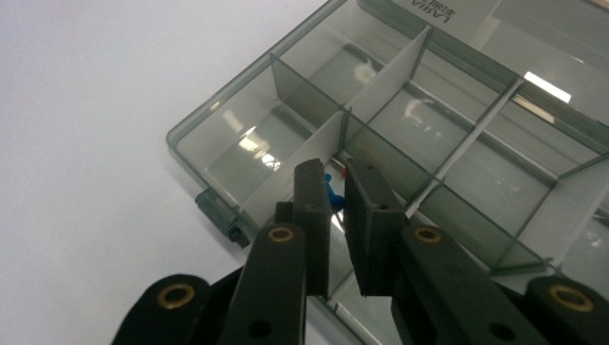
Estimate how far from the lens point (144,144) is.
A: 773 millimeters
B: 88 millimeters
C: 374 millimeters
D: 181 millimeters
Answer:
D
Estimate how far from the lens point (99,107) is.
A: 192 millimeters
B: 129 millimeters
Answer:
A
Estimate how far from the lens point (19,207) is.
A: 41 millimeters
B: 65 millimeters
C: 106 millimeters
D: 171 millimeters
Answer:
D
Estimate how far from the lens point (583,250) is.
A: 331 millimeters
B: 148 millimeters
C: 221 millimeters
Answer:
B
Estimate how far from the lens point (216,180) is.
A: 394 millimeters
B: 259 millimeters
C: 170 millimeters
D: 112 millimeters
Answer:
C
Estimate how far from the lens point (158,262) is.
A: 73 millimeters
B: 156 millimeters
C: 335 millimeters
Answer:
B
